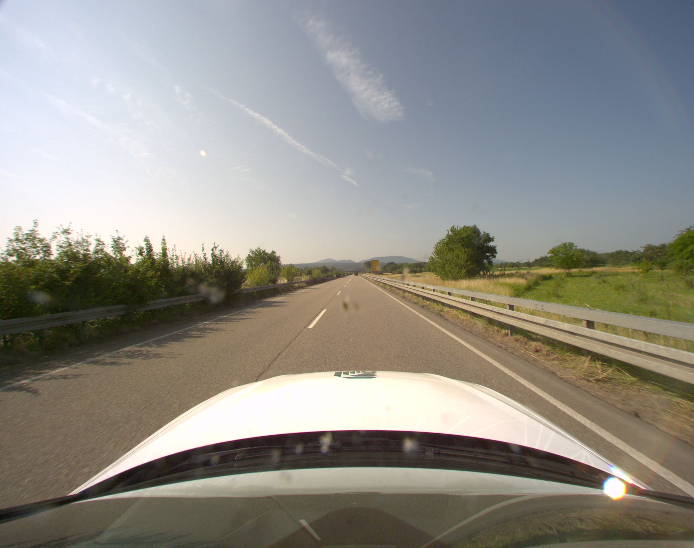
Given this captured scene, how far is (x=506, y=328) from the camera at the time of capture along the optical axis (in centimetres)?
622

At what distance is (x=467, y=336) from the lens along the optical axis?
19.7ft

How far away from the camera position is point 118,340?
6.71 metres

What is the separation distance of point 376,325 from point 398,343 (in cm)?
198

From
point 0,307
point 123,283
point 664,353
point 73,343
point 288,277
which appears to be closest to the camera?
point 664,353

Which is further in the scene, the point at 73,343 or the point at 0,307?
the point at 73,343

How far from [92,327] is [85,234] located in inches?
101

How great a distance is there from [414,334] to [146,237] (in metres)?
9.84

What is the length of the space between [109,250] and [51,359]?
363cm

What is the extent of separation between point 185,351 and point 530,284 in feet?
126

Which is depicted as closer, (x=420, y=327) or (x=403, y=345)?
(x=403, y=345)

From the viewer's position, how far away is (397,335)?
244 inches

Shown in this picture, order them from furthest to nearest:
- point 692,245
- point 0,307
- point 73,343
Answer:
point 692,245
point 73,343
point 0,307

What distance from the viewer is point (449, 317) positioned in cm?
909

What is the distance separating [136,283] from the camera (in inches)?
311

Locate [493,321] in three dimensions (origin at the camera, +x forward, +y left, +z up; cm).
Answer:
(703, -383, -131)

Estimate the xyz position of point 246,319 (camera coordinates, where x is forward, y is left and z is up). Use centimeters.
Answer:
(905, 365, -161)

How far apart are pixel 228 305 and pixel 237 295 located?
70cm

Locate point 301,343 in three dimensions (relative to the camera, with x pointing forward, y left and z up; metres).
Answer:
(5.78, 1.12, -1.57)

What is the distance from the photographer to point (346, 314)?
976 centimetres

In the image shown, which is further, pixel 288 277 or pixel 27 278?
pixel 288 277

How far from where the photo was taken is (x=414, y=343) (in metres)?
5.54

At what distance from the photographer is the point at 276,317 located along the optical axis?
933cm
